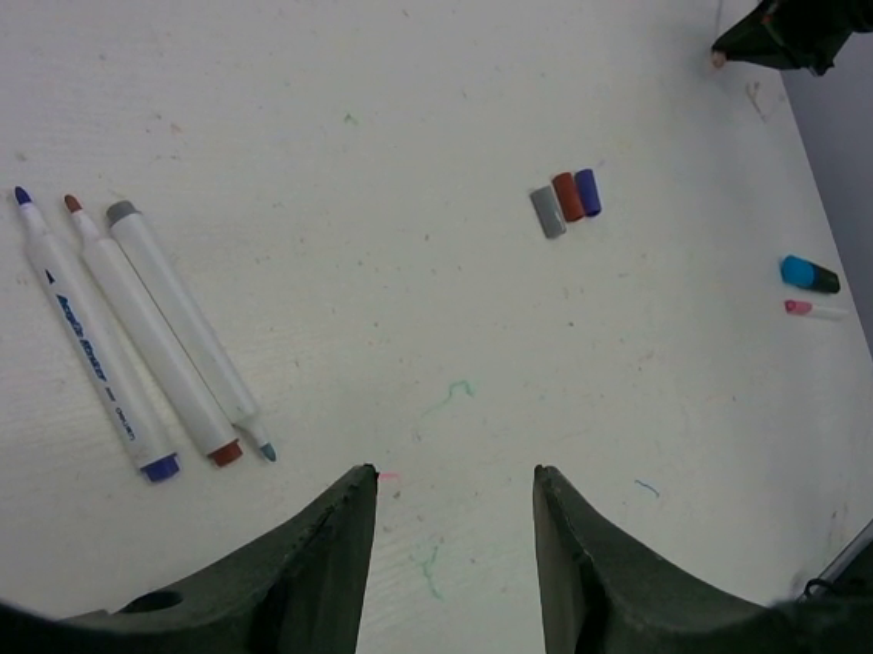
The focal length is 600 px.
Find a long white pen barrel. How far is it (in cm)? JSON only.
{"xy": [71, 291], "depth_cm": 20.6}
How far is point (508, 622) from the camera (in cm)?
29.6
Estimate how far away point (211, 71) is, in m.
0.26
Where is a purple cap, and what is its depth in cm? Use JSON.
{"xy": [159, 470], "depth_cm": 21.2}
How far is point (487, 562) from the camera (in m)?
0.30
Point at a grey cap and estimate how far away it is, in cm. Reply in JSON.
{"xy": [122, 208], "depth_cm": 22.0}
